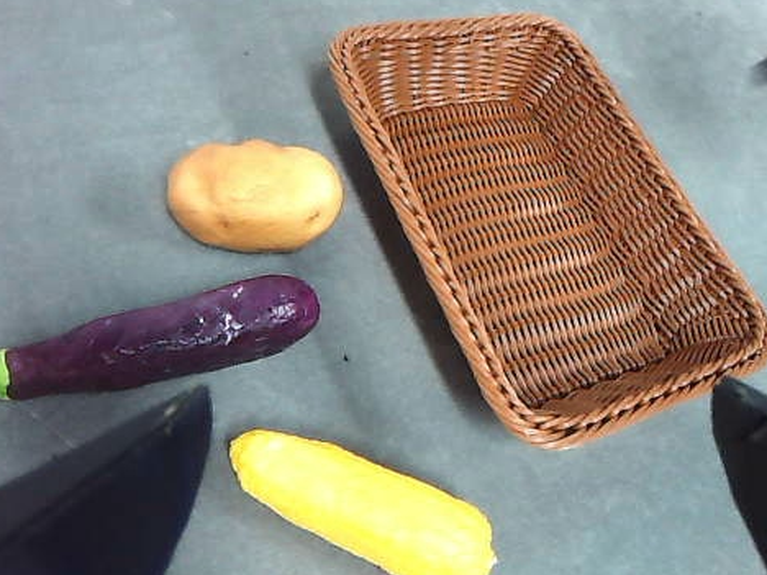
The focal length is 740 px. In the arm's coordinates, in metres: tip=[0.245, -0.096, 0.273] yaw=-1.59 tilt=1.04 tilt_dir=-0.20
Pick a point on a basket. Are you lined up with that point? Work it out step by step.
Basket: at (546, 226)
Where the gripper would land if lowered straight down: below the picture
Offset right in the picture ≈ 0.132 m
Offset up in the picture ≈ 0.268 m
Picture right, in the arm's axes = (cos(yaw), sin(yaw)) = (cos(-1.59), sin(-1.59)) = (-0.019, -1.000)
Picture up, in the arm's axes = (-sin(yaw), cos(yaw)) = (1.000, -0.019)
Move = offset right × picture right + offset up × picture up = 0.132 × (-0.019, -1.000) + 0.268 × (1.000, -0.019) = (0.265, -0.137) m
Target = tip + move = (0.245, -0.096) + (0.265, -0.137) = (0.510, -0.233) m
Distance to move = √(0.265² + (-0.137)²) = 0.298 m
Lined up (within 0.02 m)? 0.298 ≥ 0.02, so no
